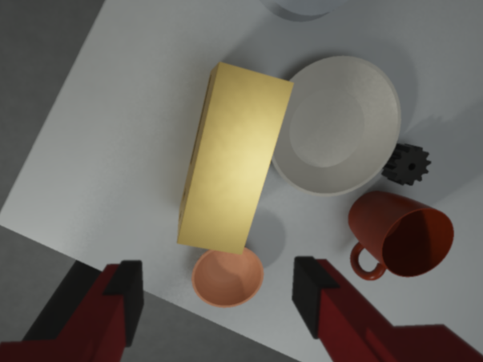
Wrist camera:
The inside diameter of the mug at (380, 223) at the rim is 0.08 meters.
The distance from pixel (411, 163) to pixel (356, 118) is 0.08 meters.
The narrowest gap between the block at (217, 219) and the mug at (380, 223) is 0.14 meters.
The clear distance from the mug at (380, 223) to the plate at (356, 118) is 0.02 meters.
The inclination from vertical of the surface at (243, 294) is 24 deg.
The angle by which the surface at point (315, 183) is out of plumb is 56 deg.
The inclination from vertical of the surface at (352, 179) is 54 deg.
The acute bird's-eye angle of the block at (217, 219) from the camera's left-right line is 75 deg.
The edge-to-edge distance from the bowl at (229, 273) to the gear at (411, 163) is 0.18 meters.
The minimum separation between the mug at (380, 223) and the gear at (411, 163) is 0.01 meters.
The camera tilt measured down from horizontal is 71 deg.
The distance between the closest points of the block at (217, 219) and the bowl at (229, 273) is 0.02 meters.
